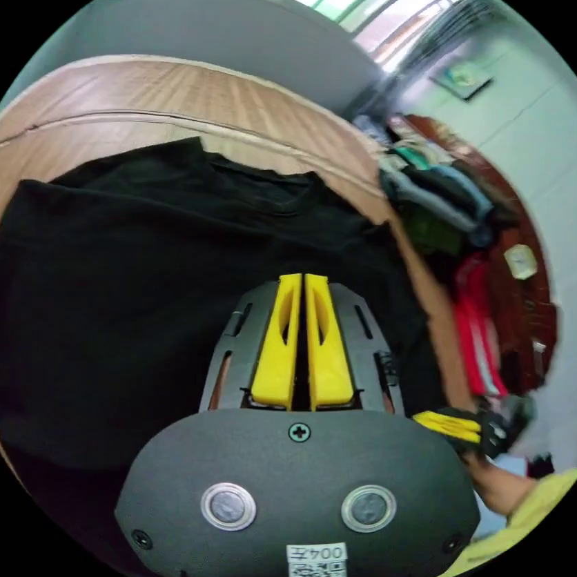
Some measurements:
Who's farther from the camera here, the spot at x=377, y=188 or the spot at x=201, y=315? The spot at x=377, y=188
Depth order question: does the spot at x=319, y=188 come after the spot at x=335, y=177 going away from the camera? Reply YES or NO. NO
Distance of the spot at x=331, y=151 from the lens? 20.7 in
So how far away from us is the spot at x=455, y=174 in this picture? 18.9 in
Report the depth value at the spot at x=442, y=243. 20.6 in
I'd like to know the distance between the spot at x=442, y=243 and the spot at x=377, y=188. 12.0 in
